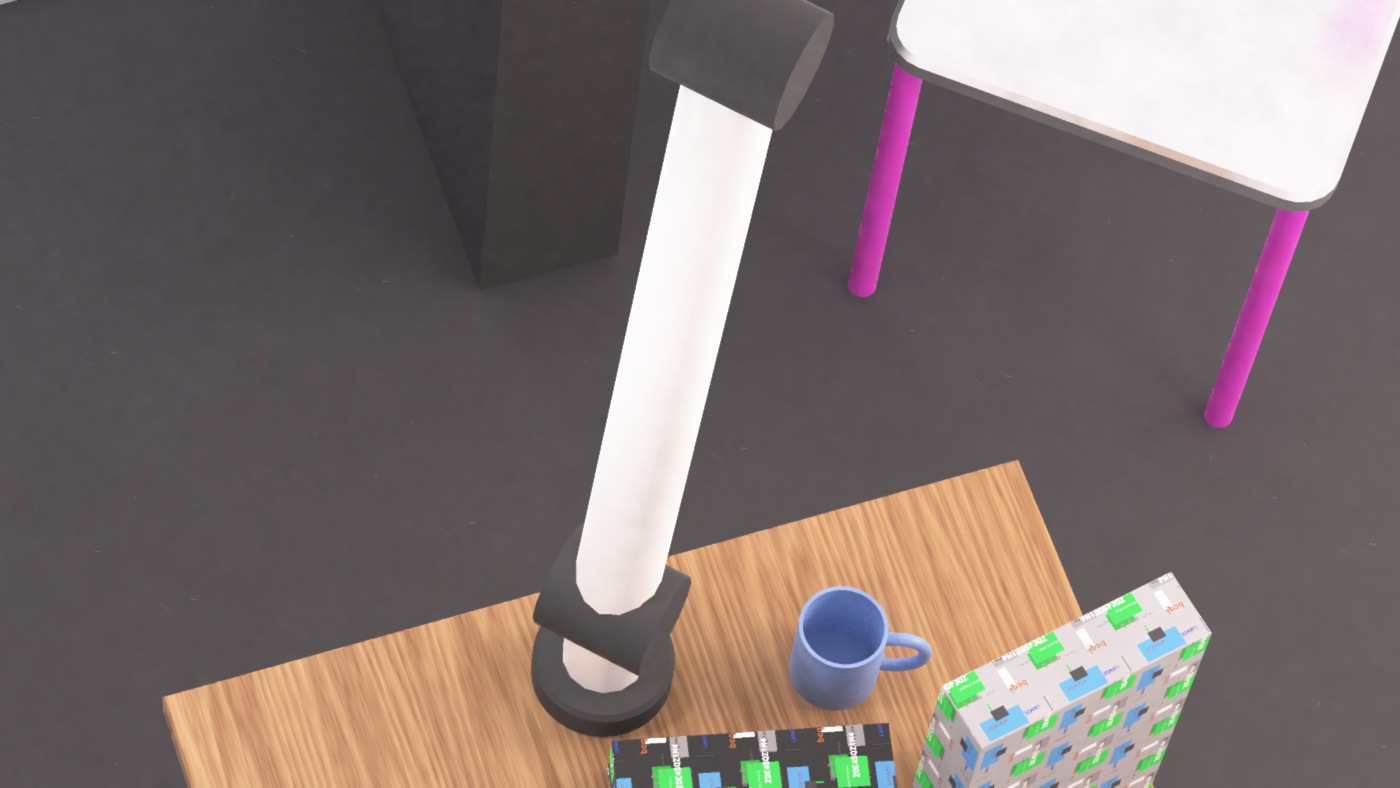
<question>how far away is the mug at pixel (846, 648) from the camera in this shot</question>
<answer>3.84 m</answer>
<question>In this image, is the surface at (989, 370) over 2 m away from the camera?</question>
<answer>yes</answer>
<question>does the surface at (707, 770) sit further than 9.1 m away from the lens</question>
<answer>no</answer>
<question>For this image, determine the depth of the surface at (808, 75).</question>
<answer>3.17 m</answer>
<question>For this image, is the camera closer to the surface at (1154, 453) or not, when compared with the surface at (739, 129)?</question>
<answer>no</answer>
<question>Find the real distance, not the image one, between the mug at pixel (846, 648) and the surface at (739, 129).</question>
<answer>0.75 m</answer>
